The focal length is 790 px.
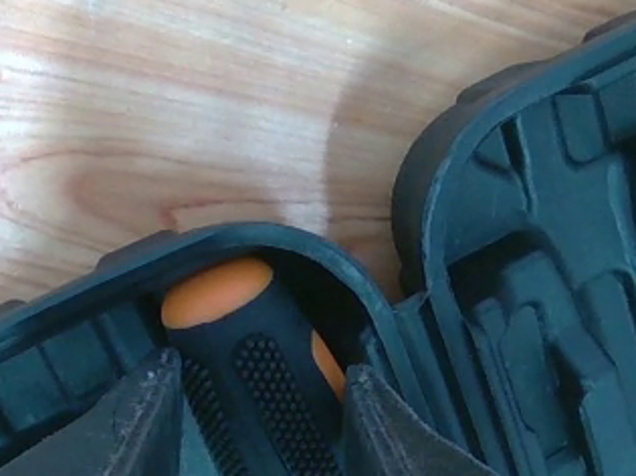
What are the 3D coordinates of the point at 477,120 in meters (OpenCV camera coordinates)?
(0.028, -0.021, 0.143)

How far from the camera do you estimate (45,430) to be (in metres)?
0.141

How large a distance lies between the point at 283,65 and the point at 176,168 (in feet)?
0.101

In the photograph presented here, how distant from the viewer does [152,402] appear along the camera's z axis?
4.52 inches

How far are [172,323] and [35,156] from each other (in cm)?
4.6

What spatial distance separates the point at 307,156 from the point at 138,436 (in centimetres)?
8.6

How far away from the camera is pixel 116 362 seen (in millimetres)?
144

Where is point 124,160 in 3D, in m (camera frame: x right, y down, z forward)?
(-0.039, -0.016, 0.159)

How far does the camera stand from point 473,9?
177 mm

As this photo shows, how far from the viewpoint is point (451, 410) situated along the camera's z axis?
0.524 feet

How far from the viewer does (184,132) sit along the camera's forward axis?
0.530ft

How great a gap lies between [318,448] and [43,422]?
5.1 cm

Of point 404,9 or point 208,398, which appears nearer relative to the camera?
point 208,398

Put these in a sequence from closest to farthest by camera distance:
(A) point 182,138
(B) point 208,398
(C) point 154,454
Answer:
(C) point 154,454
(B) point 208,398
(A) point 182,138

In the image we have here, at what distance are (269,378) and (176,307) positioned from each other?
21 mm

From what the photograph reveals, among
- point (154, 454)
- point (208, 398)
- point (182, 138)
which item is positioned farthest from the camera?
point (182, 138)

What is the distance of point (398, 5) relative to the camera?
6.74 inches

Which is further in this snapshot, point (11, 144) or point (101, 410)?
point (11, 144)

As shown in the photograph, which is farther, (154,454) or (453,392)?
(453,392)

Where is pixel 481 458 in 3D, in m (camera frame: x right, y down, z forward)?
(0.034, 0.046, 0.164)

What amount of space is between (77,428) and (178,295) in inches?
1.60

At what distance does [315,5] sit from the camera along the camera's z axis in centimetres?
16.5

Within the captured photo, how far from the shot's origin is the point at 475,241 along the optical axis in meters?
0.167
